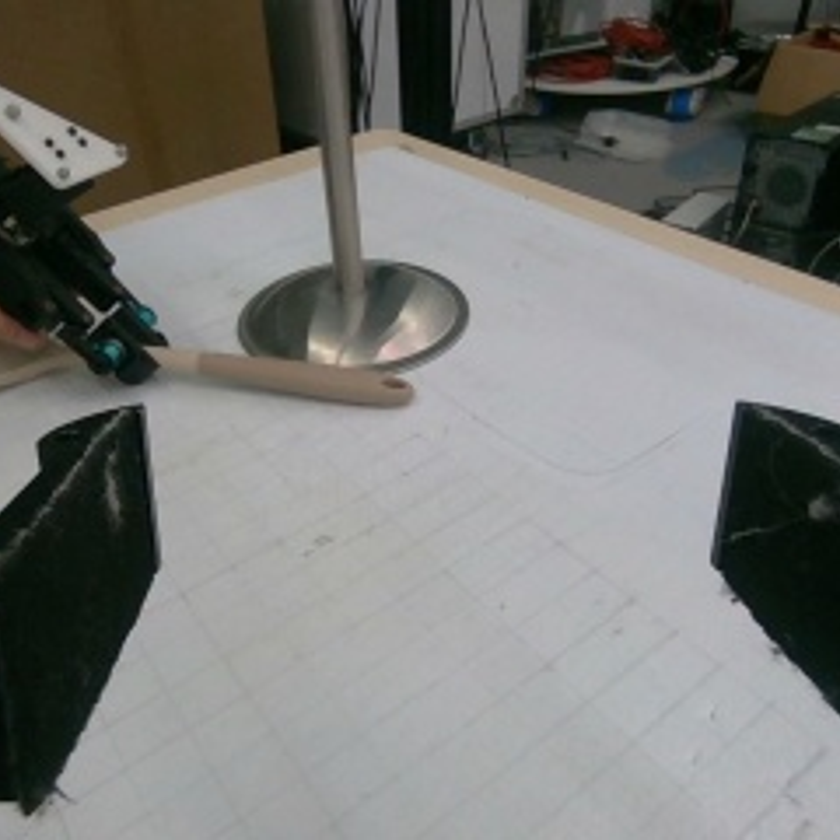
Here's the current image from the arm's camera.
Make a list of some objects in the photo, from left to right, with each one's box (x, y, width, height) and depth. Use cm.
1. round metal base: [238, 259, 231, 112], 47.5 cm
2. metal pole: [312, 0, 52, 304], 41.4 cm

